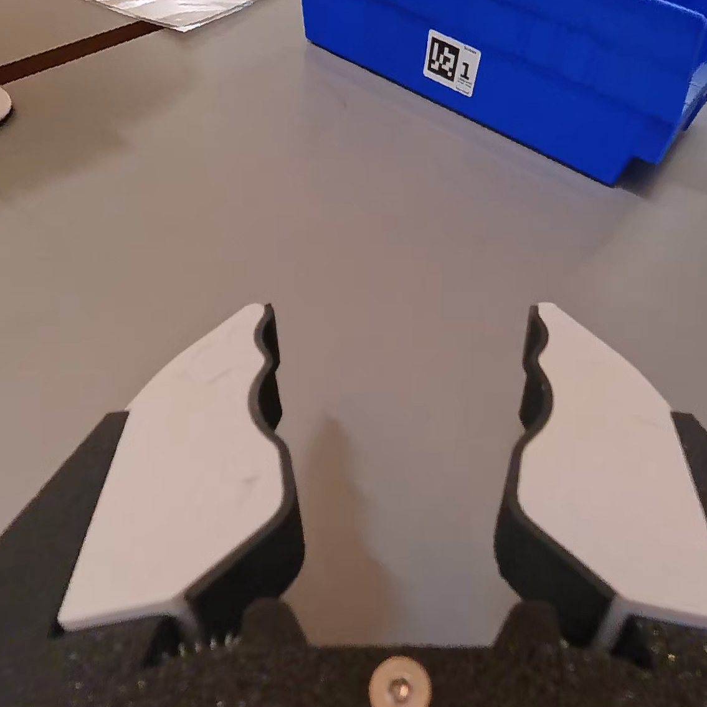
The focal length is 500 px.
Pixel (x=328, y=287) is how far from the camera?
244 millimetres, roughly.
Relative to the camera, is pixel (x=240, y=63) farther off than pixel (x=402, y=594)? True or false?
True
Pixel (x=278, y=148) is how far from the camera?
Looks like 310 millimetres.
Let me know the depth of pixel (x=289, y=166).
It's 300 millimetres away.
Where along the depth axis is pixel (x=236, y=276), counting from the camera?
245 millimetres.
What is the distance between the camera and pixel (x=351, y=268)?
The camera is 253 millimetres from pixel (x=351, y=268).
